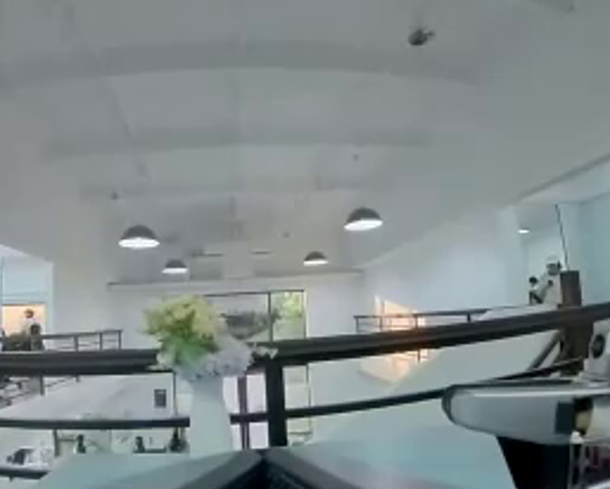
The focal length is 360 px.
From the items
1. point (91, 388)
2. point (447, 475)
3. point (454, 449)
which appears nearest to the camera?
point (447, 475)

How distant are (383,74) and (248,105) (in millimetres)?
1592

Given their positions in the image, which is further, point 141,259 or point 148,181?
point 141,259

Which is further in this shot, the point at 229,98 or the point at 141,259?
the point at 141,259

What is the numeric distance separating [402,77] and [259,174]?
248.5 centimetres

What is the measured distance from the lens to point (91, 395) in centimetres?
437.7

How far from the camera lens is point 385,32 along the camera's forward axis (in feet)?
10.69

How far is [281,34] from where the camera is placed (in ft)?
10.52

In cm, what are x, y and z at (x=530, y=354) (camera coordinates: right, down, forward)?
(209.8, 96.7, 299.7)

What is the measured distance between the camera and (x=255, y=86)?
3865 mm

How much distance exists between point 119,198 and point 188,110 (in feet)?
6.96

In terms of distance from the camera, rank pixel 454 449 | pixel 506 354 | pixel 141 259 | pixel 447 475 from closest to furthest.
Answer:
pixel 447 475
pixel 454 449
pixel 506 354
pixel 141 259

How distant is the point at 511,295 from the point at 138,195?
214.22 inches

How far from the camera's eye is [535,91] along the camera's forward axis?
369.9cm

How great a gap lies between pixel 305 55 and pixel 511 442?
153.72 inches

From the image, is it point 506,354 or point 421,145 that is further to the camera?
point 421,145

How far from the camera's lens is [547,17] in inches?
115.43

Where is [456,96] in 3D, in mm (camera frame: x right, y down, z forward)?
(1896, -1848, 4266)

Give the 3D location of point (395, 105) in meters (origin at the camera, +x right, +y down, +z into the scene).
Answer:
(1.150, -1.753, 4.442)

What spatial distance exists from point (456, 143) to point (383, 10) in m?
2.44

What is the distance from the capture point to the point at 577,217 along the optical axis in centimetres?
452.9

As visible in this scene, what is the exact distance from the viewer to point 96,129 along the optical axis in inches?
159.94

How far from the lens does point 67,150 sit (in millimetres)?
4142
